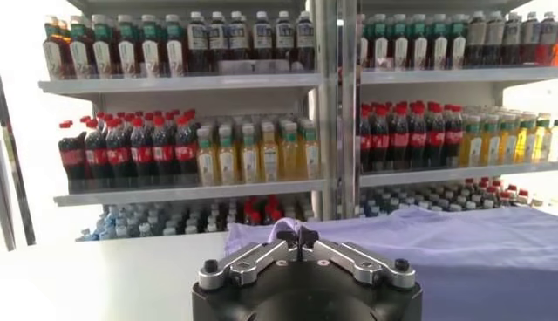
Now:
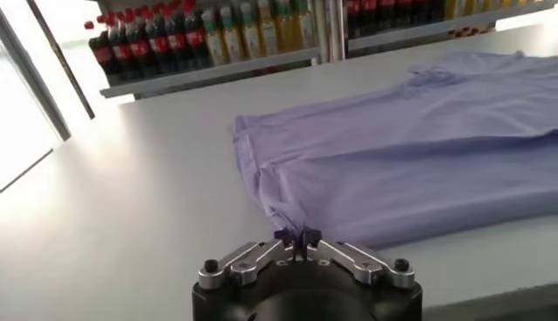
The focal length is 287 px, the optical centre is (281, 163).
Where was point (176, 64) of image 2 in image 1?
[157, 179]
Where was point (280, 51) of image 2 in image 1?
[280, 179]
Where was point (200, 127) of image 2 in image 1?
out of view
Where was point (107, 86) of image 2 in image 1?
[65, 193]
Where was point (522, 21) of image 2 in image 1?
[527, 174]
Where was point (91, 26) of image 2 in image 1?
[68, 126]
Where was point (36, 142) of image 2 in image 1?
out of view
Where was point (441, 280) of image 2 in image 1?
out of view
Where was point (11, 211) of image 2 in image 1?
out of view
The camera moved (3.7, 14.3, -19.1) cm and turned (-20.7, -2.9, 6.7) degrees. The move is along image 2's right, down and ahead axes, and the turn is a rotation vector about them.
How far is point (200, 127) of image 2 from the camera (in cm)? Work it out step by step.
In image 1: out of view, so can't triangulate
Estimated depth: about 47.6 cm
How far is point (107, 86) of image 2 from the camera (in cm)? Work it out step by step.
In image 1: (65, 193)
Lens distortion: small
With the camera's turn undone = (65, 193) rotated by (20.7, 2.9, -6.7) degrees = (83, 113)
Shift in y = 113 - 86 = 27 px
Pixels from centre = 113 - 163 = -50 px
Depth = (focal length * move down - pixels from centre * move ahead) / shift = (287 * 14.3 - (-50) * (-19.1)) / 27 = (4104.1 - 955) / 27 = 3149.1 / 27 = 116.6 cm
